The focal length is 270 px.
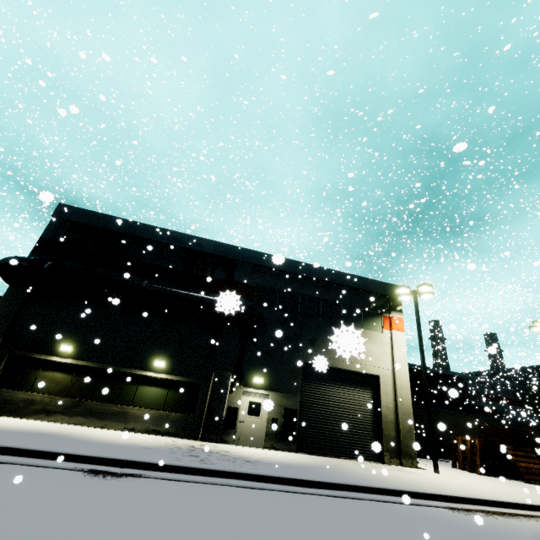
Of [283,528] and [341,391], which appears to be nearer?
[283,528]

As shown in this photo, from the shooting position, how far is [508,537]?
6438 millimetres

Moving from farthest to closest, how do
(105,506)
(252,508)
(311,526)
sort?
(252,508) → (311,526) → (105,506)

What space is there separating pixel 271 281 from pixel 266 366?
17.3 ft

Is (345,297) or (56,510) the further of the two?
(345,297)

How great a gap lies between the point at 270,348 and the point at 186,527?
1135cm

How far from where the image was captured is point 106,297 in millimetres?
14789

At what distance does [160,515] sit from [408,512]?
653 centimetres

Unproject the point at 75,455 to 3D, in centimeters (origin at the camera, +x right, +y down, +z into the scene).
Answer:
(-503, 479, 698)

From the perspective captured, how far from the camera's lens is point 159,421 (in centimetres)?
1302

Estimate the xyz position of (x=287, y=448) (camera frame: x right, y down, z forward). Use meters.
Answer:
(0.89, 9.16, 13.85)

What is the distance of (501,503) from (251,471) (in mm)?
8634

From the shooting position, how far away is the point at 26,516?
4105 mm

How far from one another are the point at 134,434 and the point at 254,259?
11.0 meters

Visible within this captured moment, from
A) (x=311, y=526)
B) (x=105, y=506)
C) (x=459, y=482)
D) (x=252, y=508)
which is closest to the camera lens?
(x=105, y=506)

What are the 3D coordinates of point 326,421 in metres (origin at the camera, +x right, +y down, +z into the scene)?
(3.20, 8.50, 15.15)

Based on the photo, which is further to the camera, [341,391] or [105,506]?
[341,391]

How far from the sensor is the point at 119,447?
27.8ft

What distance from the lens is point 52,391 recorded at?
41.4 ft

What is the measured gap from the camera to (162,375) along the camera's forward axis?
1386 cm

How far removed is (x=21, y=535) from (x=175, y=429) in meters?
10.4

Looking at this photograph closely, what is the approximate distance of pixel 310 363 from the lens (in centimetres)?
1595

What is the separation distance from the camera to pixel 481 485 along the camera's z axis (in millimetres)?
11688
